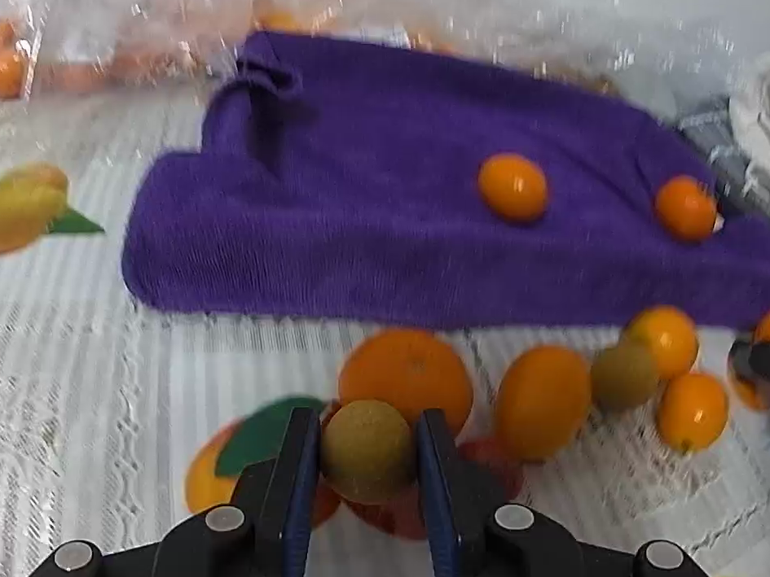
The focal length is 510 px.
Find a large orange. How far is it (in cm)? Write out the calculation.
Location: (403, 369)
Edges: (348, 356), (472, 396)
Span in the image = sqrt((472 - 348)^2 + (396 - 356)^2) = 130 px
Real span ≈ 3.8 cm
Distance from the camera = focal length * real span / span in the image = 510 * 3.8 / 130 = 14.9 cm
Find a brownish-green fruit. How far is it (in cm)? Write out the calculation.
Location: (367, 445)
Edges: (367, 399), (367, 504)
Span in the image = 504 - 399 = 105 px
Real span ≈ 2.4 cm
Distance from the camera = focal length * real span / span in the image = 510 * 2.4 / 105 = 11.7 cm
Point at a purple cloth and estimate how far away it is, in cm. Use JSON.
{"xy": [398, 137], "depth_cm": 28.1}
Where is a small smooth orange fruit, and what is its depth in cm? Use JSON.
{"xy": [512, 185], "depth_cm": 22.8}
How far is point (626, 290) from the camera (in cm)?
19.9
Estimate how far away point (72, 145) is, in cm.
22.6
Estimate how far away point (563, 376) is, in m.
0.150
